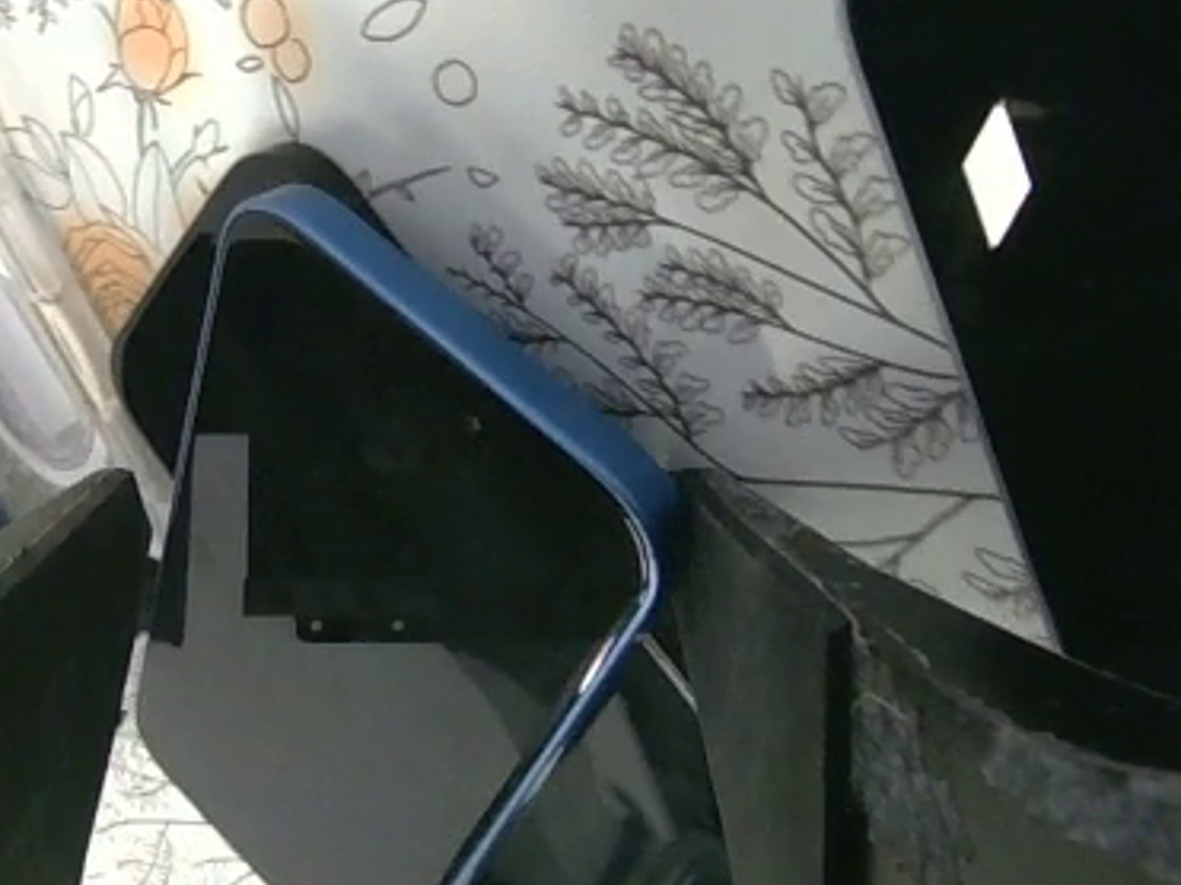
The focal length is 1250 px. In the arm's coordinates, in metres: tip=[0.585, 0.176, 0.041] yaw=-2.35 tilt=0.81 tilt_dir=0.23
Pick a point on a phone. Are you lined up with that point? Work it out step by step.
Phone: at (418, 558)
Going straight down, the gripper lands at: (424, 487)
Error right in the picture ≈ -0.002 m
Error up in the picture ≈ -0.012 m
Picture right, in the arm's axes = (cos(yaw), sin(yaw)) = (cos(-2.35), sin(-2.35)) = (-0.703, -0.711)
Picture up, in the arm's axes = (-sin(yaw), cos(yaw)) = (0.711, -0.703)
Move = error right · picture right + error up · picture up = -0.002 · (-0.703, -0.711) + (-0.012) · (0.711, -0.703) = (-0.007, 0.010) m
Goal = tip + move = (0.585, 0.176) + (-0.007, 0.010) = (0.578, 0.186) m
Length of the move = √((-0.007)² + 0.010²) = 0.012 m
Lined up (within 0.02 m)? 0.012 < 0.02, so yes
